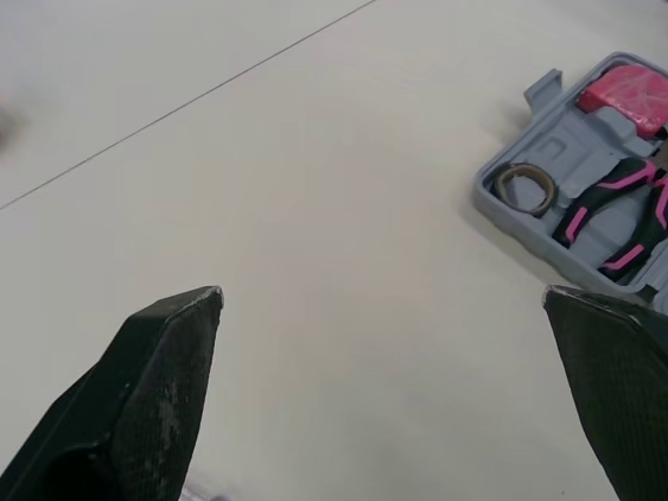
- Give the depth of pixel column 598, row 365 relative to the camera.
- 0.080m
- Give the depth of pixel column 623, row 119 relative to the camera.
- 0.335m
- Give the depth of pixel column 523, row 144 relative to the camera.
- 0.326m
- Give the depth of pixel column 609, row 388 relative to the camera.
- 0.076m
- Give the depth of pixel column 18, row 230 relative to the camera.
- 0.321m
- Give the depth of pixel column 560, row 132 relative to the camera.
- 0.335m
